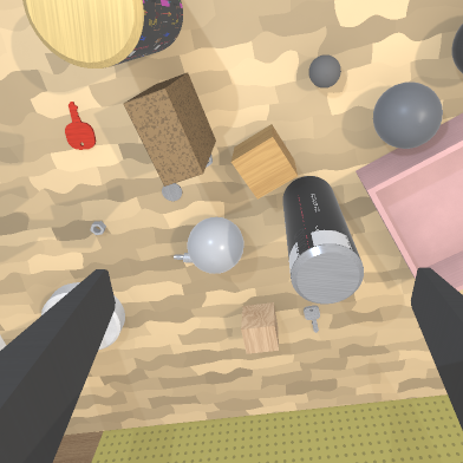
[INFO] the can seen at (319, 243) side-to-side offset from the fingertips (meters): 0.039 to the right
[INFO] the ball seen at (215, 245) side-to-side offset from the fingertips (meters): 0.045 to the left
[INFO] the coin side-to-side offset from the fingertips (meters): 0.094 to the left
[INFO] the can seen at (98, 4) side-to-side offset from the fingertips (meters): 0.089 to the left
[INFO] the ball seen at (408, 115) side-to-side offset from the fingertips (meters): 0.116 to the right
